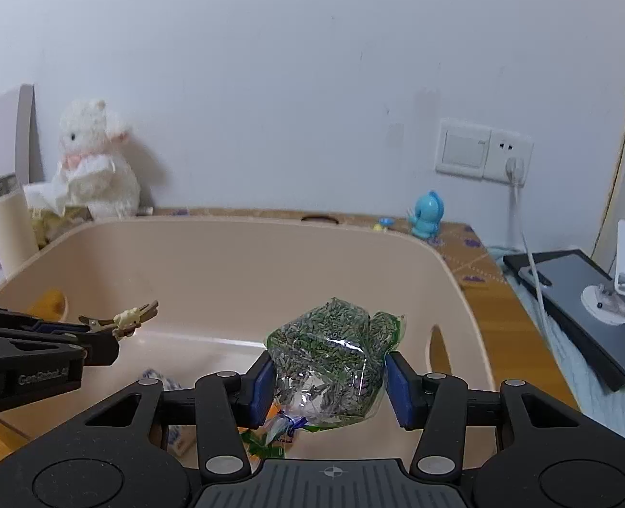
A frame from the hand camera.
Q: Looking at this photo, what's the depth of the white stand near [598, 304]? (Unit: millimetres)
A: Roughly 417 mm.
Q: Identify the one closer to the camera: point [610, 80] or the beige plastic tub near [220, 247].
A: The beige plastic tub near [220, 247].
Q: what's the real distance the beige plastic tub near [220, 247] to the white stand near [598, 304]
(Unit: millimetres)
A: Roughly 535 mm.
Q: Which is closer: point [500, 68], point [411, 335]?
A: Point [411, 335].
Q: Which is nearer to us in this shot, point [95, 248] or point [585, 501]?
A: Point [585, 501].
